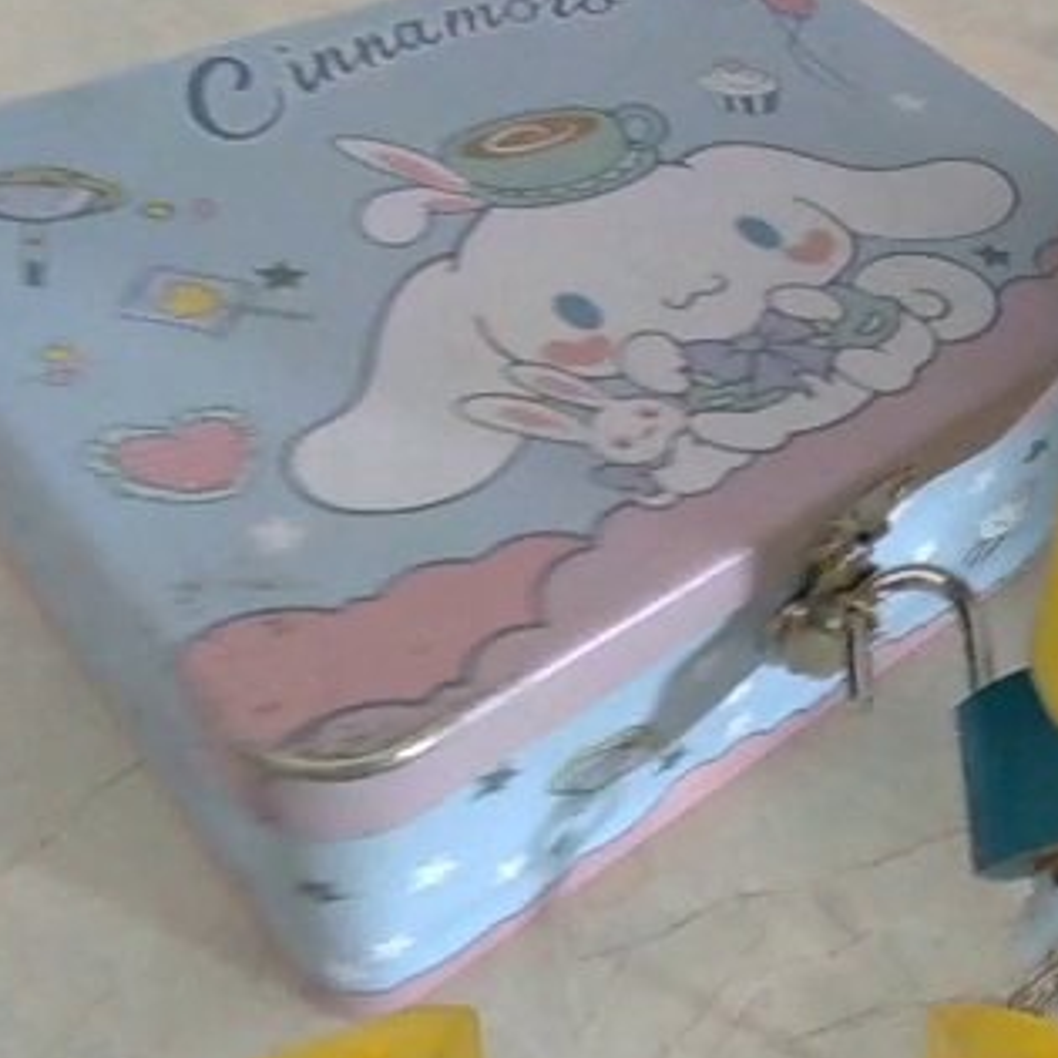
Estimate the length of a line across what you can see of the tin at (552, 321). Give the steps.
Actual size: about 13.9 cm
Endpoints: (348, 14), (812, 710)
Size in pixels = sqrt((812 - 348)^2 + (710 - 14)^2) = 836 px
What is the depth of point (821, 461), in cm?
17.3
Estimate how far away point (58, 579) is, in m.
0.18
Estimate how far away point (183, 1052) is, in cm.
18.6
